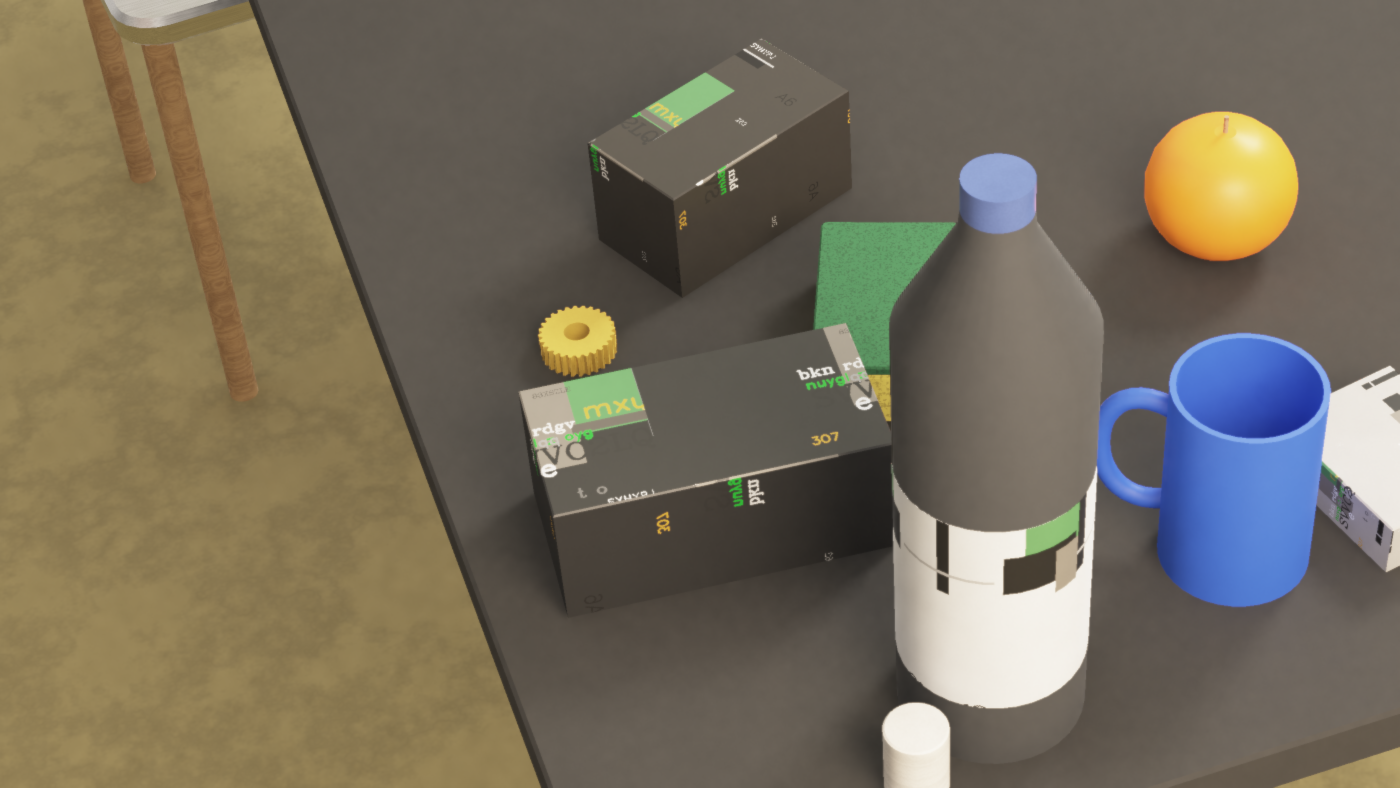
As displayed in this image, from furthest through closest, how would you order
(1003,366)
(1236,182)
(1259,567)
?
(1236,182) > (1259,567) > (1003,366)

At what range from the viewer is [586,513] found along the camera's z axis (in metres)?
1.285

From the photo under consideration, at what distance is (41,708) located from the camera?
2.411 metres

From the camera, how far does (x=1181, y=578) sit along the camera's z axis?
1316 millimetres

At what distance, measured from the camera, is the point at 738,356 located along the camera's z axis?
4.436 ft

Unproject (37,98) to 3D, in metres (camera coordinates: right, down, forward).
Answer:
(-0.743, -0.331, 3.059)

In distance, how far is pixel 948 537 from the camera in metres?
1.154

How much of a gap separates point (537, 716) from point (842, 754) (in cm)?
14.6

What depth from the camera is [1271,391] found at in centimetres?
130.1

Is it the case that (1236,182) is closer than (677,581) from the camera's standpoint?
No

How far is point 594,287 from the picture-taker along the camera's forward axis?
1506mm

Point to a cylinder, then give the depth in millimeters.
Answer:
(916, 747), 1208 millimeters

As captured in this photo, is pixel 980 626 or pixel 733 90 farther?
pixel 733 90

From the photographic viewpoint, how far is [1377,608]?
1303 mm

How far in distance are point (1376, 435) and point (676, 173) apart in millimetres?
391

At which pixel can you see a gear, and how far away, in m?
(577, 341), 1.455 m

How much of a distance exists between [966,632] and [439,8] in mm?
679

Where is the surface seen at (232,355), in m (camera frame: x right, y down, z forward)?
(-0.452, -0.037, 2.637)

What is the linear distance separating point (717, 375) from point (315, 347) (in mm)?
1442
